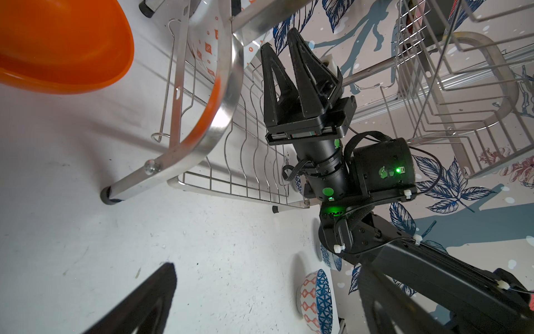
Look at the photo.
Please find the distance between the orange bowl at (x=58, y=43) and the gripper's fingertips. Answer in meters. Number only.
0.216
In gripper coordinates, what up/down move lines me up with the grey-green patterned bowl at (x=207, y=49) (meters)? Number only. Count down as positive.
-0.099
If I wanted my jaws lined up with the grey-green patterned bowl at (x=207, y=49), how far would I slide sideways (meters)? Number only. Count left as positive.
+0.058
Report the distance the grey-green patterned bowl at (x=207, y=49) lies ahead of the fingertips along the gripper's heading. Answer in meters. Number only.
0.165
